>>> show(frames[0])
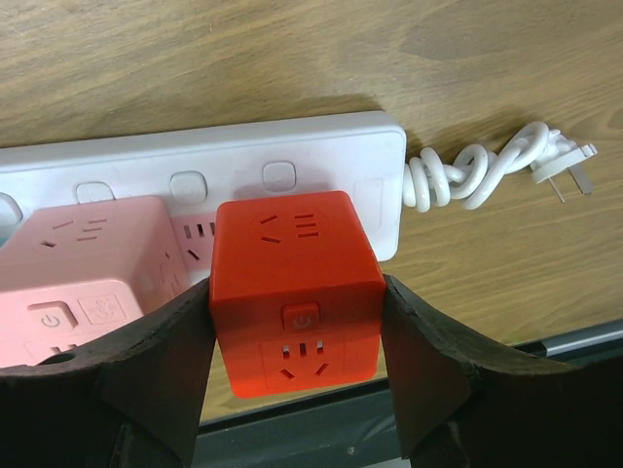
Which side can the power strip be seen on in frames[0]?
Left.
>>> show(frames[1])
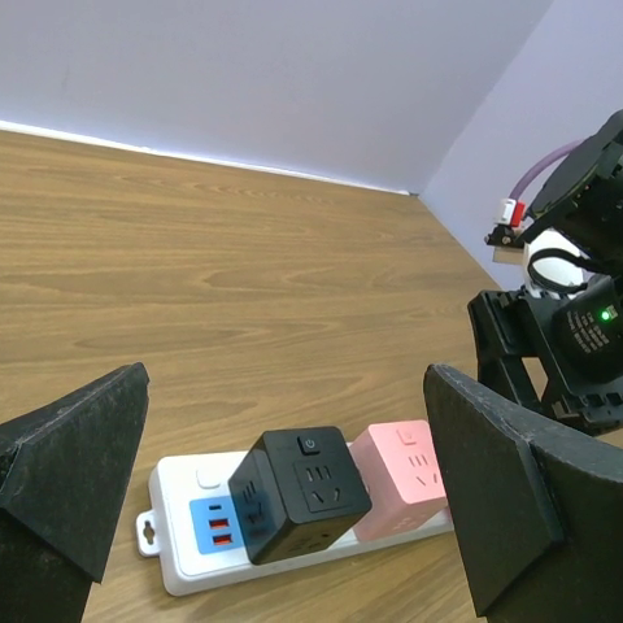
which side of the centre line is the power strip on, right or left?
Left.
